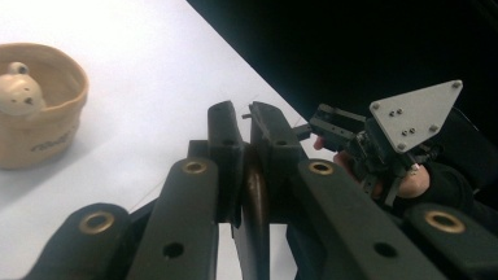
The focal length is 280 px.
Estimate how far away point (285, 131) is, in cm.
9.5
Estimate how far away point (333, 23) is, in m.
0.803
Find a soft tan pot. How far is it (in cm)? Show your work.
Position in the image: (16, 140)
Opposite edges: (16, 168), (30, 44)
Size in pixels = √((30 - 16)² + (168 - 44)²) = 125 px
Physical size ≈ 10.2 cm
Distance = focal length · physical size / size in pixels = 280 · 10.2 / 125 = 22.8 cm
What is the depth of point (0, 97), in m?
0.171
